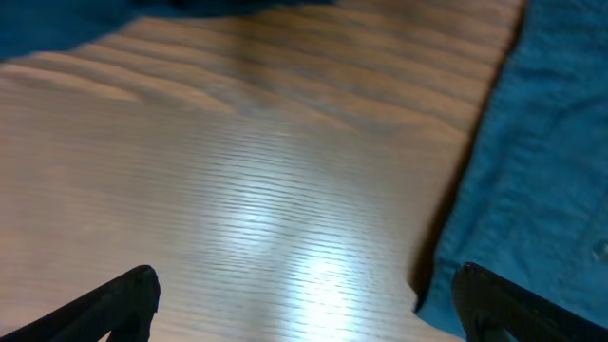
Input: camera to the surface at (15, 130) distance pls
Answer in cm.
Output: roughly 19.7 cm
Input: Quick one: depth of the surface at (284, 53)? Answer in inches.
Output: roughly 7.3 in
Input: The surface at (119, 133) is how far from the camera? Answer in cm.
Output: roughly 19.8 cm
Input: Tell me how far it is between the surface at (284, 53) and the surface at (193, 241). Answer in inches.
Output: roughly 5.6 in
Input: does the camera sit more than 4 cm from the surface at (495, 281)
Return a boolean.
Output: true
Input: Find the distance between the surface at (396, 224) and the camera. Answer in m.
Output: roughly 0.218 m
